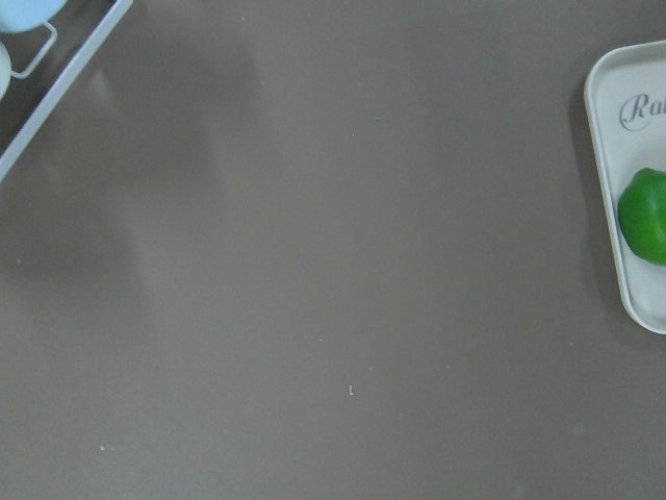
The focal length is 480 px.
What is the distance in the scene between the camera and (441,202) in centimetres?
36.9

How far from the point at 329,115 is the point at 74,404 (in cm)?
28.7

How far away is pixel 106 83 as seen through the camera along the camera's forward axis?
1.182ft

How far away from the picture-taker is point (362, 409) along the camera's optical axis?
365 mm

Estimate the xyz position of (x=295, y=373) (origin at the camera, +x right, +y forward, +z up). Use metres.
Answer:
(-0.029, 0.364, -0.090)

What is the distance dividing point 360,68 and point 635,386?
0.324 metres

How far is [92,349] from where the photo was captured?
35.8cm

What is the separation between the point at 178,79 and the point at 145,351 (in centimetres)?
20.4

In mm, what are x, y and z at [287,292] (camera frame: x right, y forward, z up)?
(-34, 364, -30)

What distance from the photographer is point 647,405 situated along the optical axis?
37.3 cm

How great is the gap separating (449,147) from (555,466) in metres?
0.257

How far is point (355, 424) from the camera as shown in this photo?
36.5 cm

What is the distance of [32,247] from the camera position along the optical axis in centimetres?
35.8

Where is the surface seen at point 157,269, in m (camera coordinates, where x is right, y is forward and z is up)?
(-0.131, 0.361, -0.012)

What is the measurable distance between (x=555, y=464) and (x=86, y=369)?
36.1cm

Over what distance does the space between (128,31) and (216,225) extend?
159mm

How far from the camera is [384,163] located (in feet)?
1.206

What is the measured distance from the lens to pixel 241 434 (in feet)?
1.187
